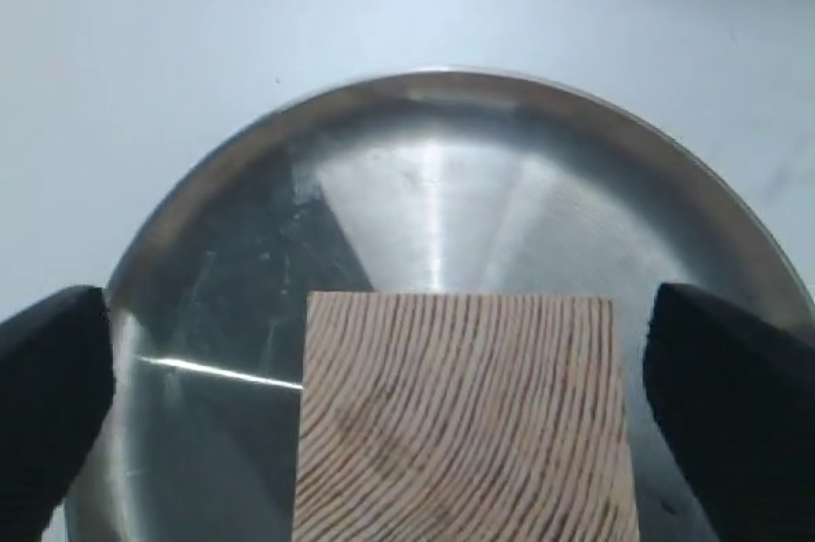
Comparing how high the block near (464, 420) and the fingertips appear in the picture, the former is lower.
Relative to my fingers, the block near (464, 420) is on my right.
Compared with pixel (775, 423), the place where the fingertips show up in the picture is higher.
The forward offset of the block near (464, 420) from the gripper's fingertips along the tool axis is 3.2 cm.
